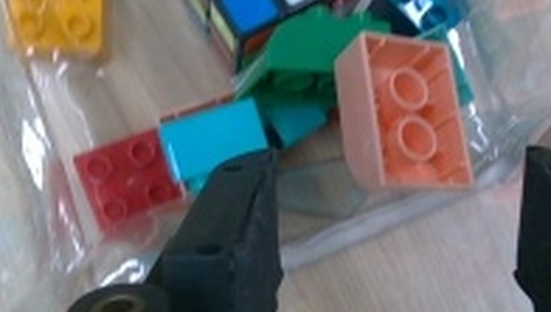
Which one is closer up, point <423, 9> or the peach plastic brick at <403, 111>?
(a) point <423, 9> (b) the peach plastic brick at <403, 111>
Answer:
b
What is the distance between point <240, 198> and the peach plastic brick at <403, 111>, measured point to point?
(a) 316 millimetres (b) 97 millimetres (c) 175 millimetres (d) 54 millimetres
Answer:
b
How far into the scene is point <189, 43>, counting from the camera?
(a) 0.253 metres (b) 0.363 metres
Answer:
a
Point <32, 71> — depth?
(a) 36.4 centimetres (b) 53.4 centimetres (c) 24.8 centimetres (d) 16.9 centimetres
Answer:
c
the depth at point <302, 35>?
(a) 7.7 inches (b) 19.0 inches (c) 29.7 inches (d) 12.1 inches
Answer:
a
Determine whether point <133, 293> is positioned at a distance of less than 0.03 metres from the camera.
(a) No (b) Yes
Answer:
a
